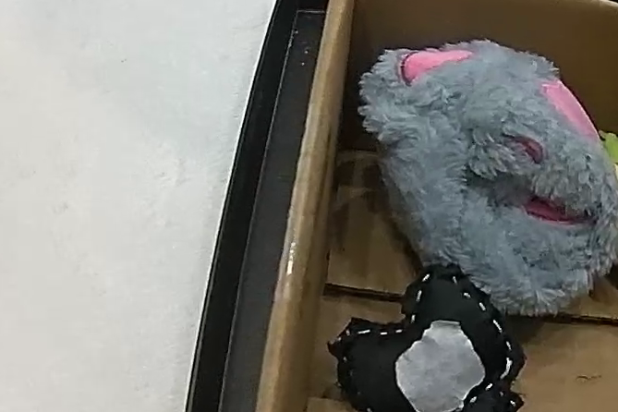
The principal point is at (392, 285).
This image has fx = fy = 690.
Q: The camera defines the axes x right, y down, z forward. What's the position of the grey plush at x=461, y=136 relative to it in cm?
A: (2.4, -4.0, 20.0)
